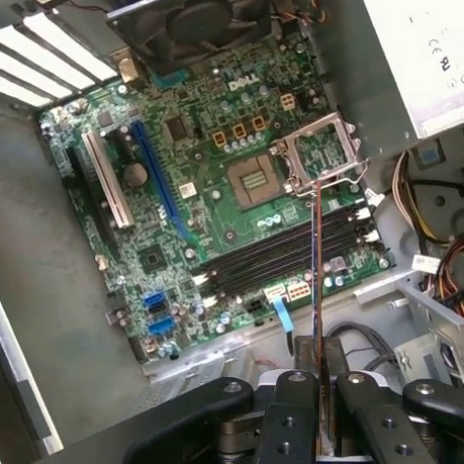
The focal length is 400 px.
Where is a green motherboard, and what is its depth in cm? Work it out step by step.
Location: (186, 141)
Endpoints: (173, 81), (259, 323)
Span in pixels = √((259 - 173)² + (323 - 81)²) = 257 px
Actual span ≈ 22.8 cm
Distance from the camera = focal length · actual span / span in pixels = 400 · 22.8 / 257 = 35.5 cm
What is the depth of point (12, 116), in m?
0.323
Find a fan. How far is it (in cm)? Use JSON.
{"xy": [184, 24], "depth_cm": 24.7}
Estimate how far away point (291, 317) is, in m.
0.371
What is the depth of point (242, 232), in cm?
35.5
